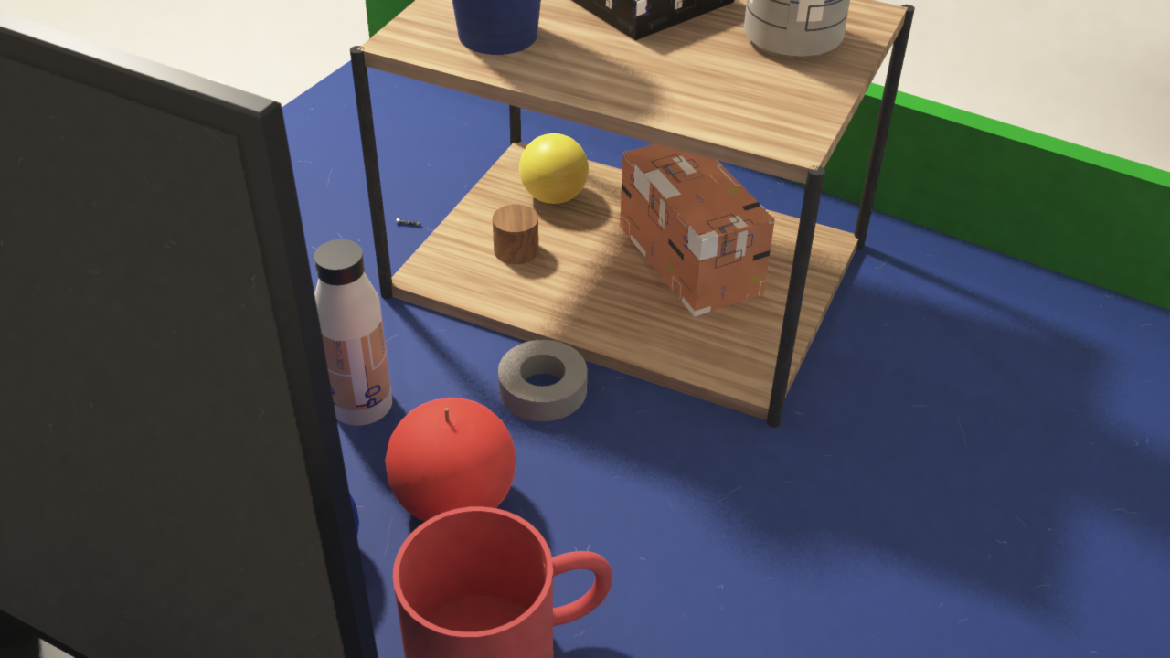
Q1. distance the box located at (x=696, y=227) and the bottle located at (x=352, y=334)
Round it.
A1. The distance is about 26 cm.

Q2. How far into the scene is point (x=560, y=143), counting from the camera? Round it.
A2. About 99 cm from the camera.

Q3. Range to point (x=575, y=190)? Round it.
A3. Approximately 100 cm.

